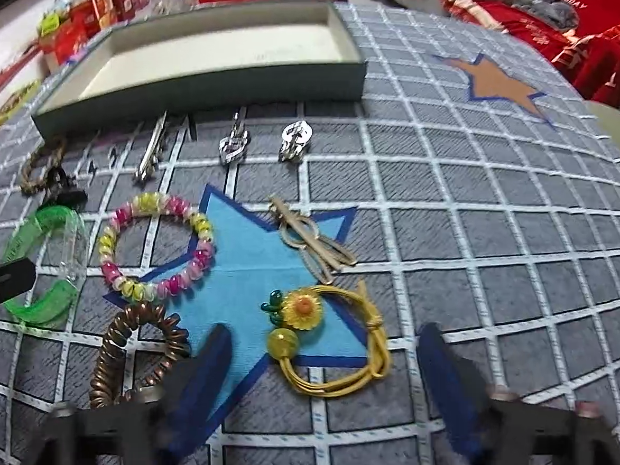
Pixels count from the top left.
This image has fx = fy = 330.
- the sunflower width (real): 1.8 centimetres.
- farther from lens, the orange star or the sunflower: The orange star.
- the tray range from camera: 28.3 centimetres.
